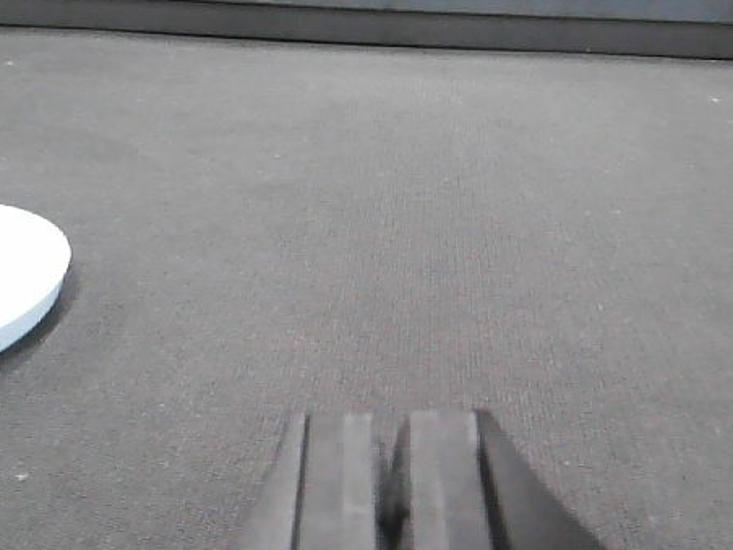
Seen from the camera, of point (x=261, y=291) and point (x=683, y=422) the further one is point (x=261, y=291).
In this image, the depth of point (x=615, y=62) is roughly 93.6 cm.
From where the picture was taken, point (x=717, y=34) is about 95.5 cm away.
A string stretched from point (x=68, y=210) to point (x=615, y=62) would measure 67.6 cm.
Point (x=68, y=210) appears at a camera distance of 51.1 cm.
